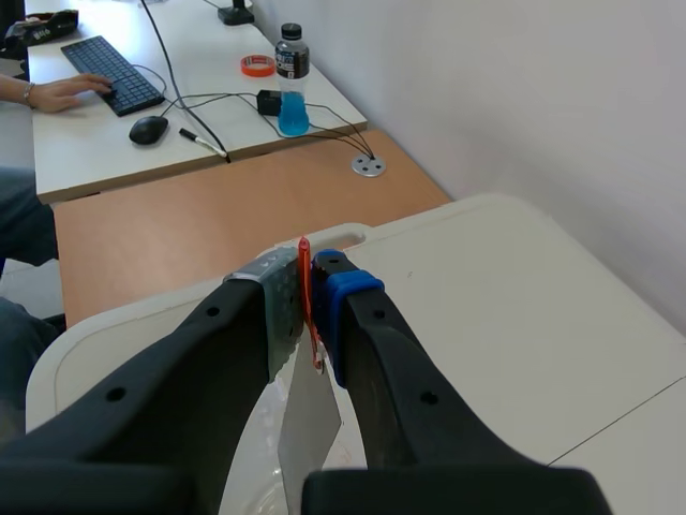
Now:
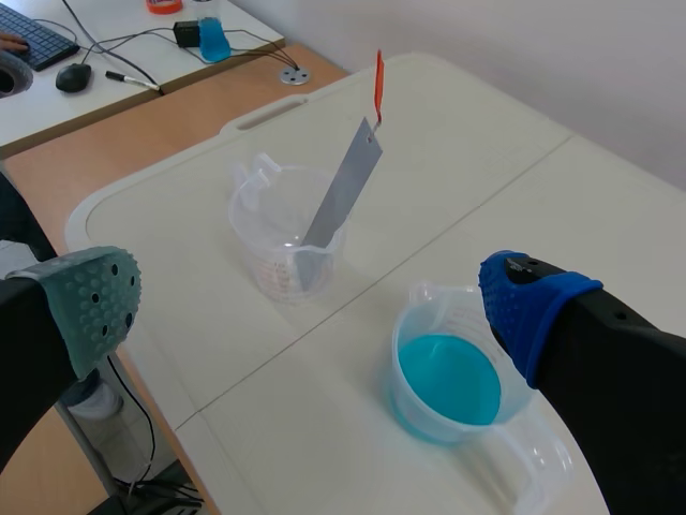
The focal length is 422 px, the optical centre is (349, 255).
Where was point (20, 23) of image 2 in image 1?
[120, 66]
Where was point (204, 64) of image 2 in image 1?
[278, 137]
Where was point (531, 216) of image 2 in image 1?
[633, 490]
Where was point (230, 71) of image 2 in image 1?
[303, 147]
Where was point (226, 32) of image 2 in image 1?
[308, 107]
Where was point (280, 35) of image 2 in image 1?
[363, 118]
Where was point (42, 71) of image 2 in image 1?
[123, 117]
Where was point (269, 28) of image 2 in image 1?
[354, 108]
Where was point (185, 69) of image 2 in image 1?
[258, 139]
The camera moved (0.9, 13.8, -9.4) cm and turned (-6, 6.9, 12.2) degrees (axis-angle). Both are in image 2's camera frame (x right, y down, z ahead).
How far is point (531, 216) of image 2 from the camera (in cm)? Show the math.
In image 1: (633, 490)
Lens distortion: small
With the camera's turn undone = (633, 490) rotated by (6, -6.9, -12.2) degrees = (588, 369)
Parallax in y = 369 − 216 = 153 px
Pixels from centre = 369 − 255 = 114 px
Depth = (focal length × move down − pixels from centre × move ahead) / parallax = (422 × 13.8 − 114 × (-9.4)) / 153 = (5823.6 − (-1071.6)) / 153 = 6895.2 / 153 = 45.1 cm
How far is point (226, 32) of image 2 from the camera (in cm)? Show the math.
In image 1: (308, 107)
Lens distortion: small
With the camera's turn undone = (308, 107) rotated by (6, -6.9, -12.2) degrees = (216, 70)
Parallax in y = 70 − 32 = 38 px
Pixels from centre = 70 − 255 = -185 px
Depth = (focal length × move down − pixels from centre × move ahead) / parallax = (422 × 13.8 − (-185) × (-9.4)) / 38 = (5823.6 − 1739) / 38 = 4084.6 / 38 = 107.5 cm
